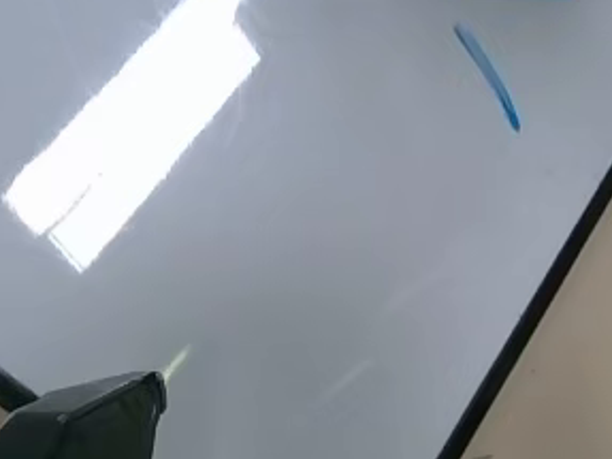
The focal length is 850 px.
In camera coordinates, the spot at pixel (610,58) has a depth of 21.3 cm.
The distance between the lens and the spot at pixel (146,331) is 15.6 cm.
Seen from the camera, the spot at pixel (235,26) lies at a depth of 18.0 cm.
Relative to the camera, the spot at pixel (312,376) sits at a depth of 16.3 cm.
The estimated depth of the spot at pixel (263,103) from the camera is 17.7 cm.
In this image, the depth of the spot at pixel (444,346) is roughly 17.4 cm.
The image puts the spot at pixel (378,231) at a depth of 17.7 cm.
